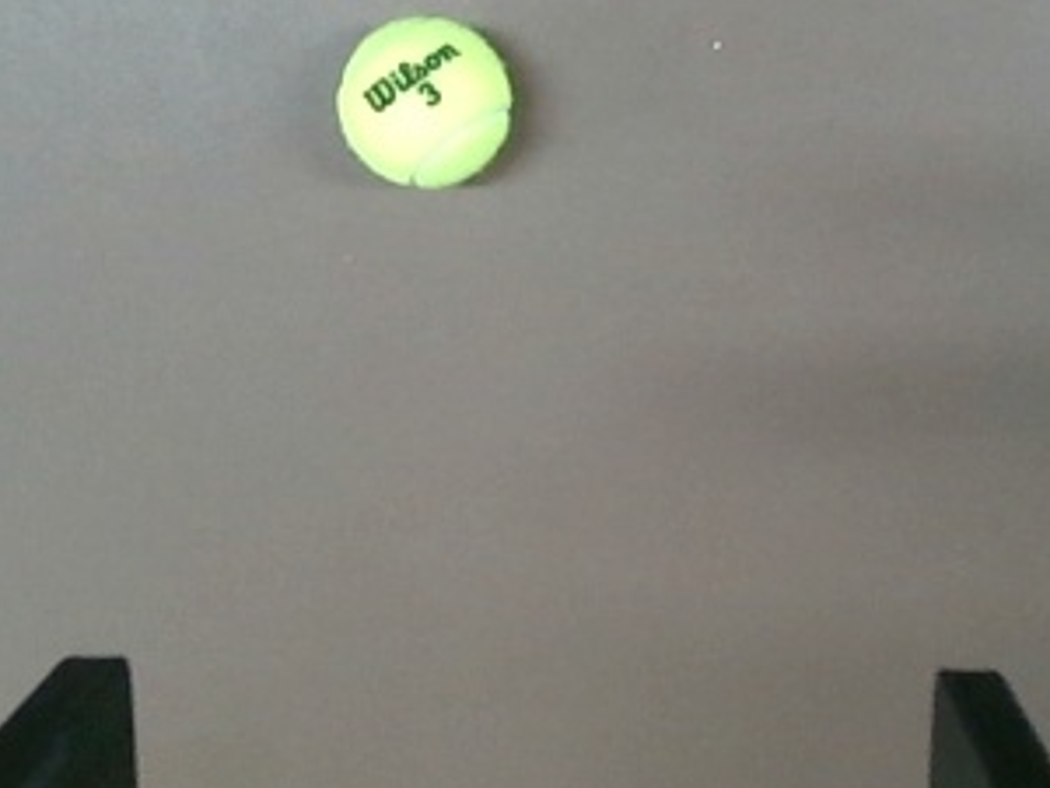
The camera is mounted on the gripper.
The ball has a width of 2.7 inches.
